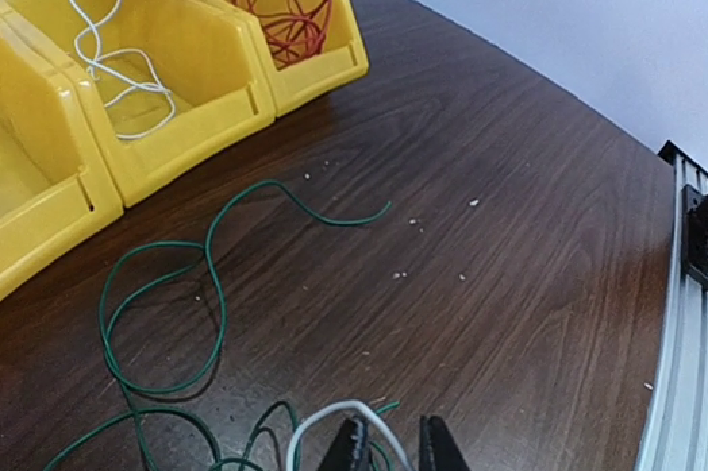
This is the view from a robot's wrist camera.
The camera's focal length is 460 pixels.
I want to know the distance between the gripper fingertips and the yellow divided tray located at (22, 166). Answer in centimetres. Around 26 cm
